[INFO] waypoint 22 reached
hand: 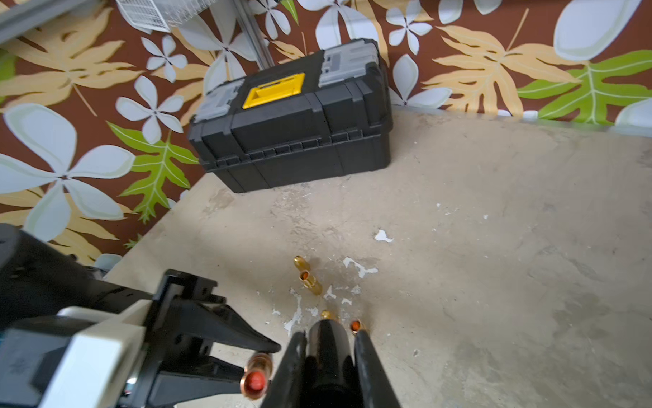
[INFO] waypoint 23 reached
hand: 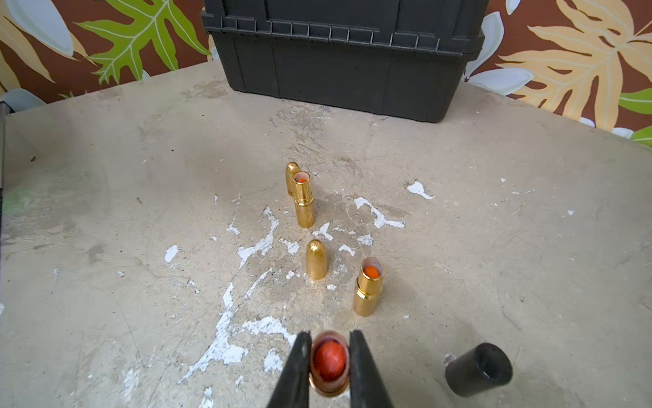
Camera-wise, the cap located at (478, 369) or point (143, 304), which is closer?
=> The cap located at (478, 369)
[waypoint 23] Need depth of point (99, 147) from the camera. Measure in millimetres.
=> About 349 millimeters
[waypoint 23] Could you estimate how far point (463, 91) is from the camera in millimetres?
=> About 467 millimeters
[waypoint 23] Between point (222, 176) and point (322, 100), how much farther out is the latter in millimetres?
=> About 113 millimeters
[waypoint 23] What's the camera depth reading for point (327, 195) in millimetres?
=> About 286 millimeters
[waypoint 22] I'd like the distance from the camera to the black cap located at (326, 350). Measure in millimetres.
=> About 87 millimeters
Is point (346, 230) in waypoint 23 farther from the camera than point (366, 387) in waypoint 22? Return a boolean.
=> True
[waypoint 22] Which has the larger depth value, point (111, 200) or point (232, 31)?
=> Point (232, 31)
